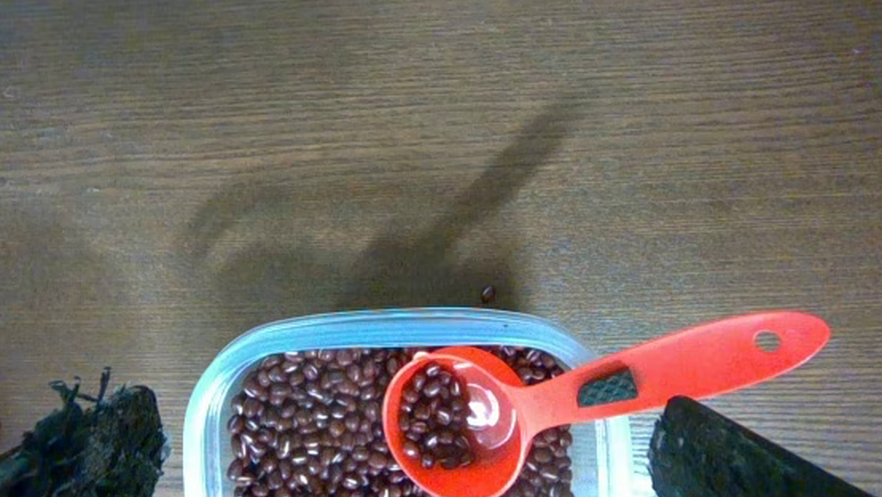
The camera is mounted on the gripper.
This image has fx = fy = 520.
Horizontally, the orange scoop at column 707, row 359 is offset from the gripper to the right.
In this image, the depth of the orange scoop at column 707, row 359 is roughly 5 in.
